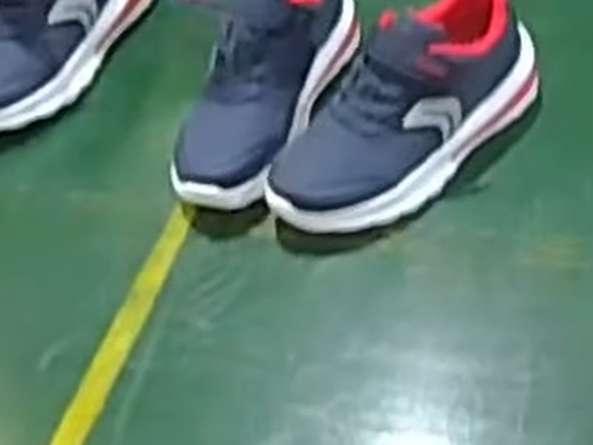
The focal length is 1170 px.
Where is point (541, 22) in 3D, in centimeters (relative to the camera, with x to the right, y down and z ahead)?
(25.5, -20.8, 119.1)

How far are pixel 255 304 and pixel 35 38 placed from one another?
29.4 cm

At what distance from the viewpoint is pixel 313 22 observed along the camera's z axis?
860 mm

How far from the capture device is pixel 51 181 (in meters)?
0.899

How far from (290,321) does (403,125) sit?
0.150 metres

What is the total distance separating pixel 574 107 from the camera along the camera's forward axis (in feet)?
3.129

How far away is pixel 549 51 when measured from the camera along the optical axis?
1112 mm

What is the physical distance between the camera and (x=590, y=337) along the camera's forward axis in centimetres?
72.0

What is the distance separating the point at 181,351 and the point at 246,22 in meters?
0.232

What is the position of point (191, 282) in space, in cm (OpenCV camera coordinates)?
(-6.8, 3.9, 80.5)

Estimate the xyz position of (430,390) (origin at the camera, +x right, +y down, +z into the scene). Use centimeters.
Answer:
(8.3, 10.3, 72.0)

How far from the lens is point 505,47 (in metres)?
0.835

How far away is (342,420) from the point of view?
72.0cm

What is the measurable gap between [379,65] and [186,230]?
7.07 inches

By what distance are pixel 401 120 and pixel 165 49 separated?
32.2 centimetres

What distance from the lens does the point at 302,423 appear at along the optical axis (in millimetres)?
722

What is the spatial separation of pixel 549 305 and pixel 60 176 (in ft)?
1.241

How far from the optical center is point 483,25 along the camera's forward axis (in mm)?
827
